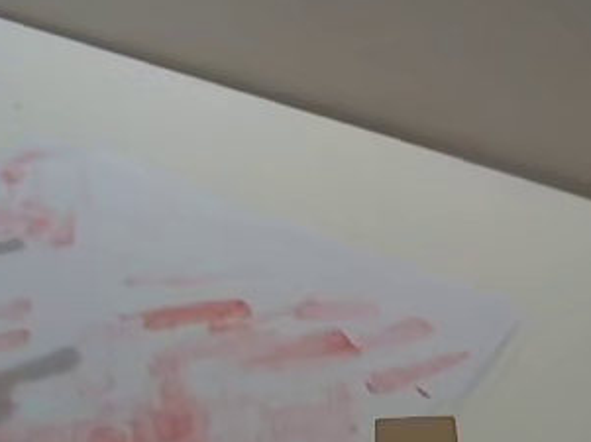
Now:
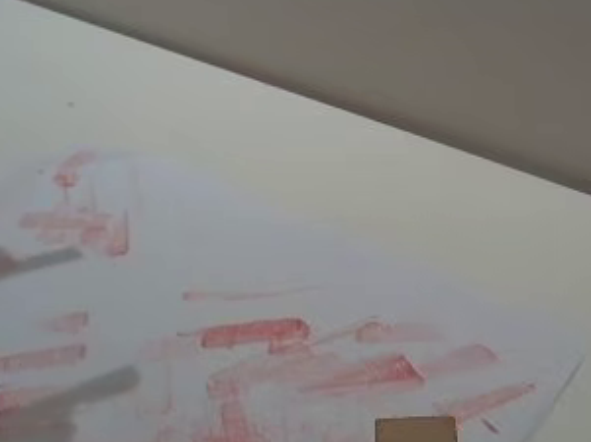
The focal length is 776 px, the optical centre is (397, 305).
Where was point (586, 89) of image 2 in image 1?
[517, 76]
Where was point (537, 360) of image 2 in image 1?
[471, 332]
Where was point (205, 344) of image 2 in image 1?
[147, 326]
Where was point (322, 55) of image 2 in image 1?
[267, 54]
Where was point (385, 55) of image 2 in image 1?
[327, 52]
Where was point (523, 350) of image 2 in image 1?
[458, 323]
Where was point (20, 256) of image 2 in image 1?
out of view
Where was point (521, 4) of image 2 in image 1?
out of view
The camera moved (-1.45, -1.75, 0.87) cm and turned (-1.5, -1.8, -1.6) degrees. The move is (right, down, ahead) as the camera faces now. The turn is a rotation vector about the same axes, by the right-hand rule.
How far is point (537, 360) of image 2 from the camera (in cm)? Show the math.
In image 1: (471, 332)
Lens distortion: small
With the camera's turn undone = (471, 332) rotated by (1.5, 1.8, 1.6) degrees = (495, 314)
Shift in y = 314 - 360 = -46 px
Pixels from centre = 314 - 305 = 9 px
Depth = (focal length * move down - pixels from centre * move ahead) / shift = (776 * (-1.75) - 9 * 0.87) / (-46) = (-1358 - 7.83) / (-46) = -1365.83 / (-46) = 29.7 cm
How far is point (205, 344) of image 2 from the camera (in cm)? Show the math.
In image 1: (147, 326)
Lens distortion: small
With the camera's turn undone = (147, 326) rotated by (1.5, 1.8, 1.6) degrees = (174, 299)
Shift in y = 299 - 344 = -45 px
Pixels from centre = 299 - 305 = -6 px
Depth = (focal length * move down - pixels from centre * move ahead) / shift = (776 * (-1.75) - (-6) * 0.87) / (-45) = (-1358 - (-5.22)) / (-45) = -1352.78 / (-45) = 30.1 cm
